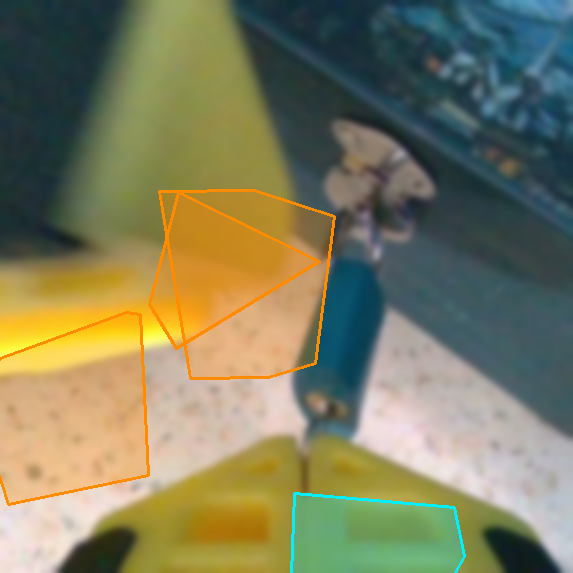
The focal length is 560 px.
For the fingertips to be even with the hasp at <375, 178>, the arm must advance 38 mm.
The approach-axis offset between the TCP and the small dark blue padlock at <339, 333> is 14 mm.
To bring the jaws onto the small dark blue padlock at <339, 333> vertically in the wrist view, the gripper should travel 18 mm up.
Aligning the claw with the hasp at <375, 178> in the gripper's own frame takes 14 mm right and 38 mm up.
